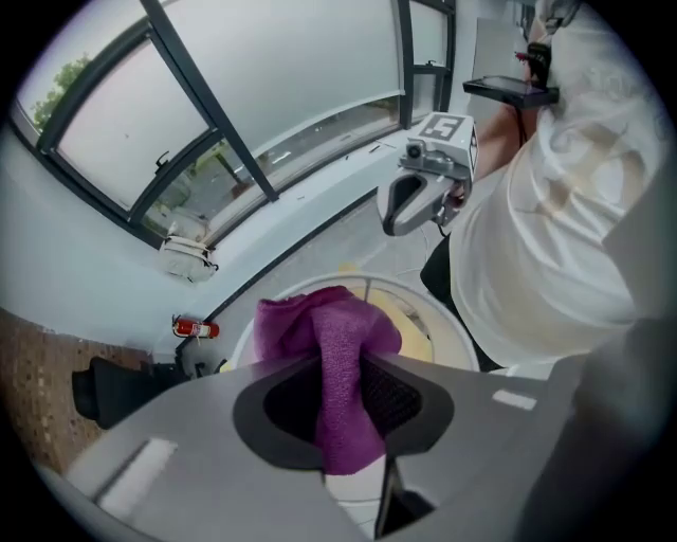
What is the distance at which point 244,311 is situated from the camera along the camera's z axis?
1320mm

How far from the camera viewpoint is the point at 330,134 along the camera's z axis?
1146mm

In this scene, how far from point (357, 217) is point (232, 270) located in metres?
1.18

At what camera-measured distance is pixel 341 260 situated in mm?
1321

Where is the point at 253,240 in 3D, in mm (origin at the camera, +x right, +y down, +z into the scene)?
(-622, -217, 1090)

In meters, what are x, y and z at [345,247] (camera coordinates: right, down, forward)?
(0.067, -0.199, 1.364)

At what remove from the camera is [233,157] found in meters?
0.84

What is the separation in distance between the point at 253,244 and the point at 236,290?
532mm

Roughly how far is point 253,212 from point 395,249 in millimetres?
1218

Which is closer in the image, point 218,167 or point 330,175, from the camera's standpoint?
point 218,167

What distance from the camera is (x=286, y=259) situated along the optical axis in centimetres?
143.1

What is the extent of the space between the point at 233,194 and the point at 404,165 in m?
1.34

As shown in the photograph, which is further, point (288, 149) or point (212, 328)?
point (212, 328)

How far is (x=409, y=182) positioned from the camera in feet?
0.64

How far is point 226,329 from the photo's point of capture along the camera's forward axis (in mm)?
1288

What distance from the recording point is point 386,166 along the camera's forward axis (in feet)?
4.31

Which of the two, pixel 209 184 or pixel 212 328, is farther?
pixel 212 328
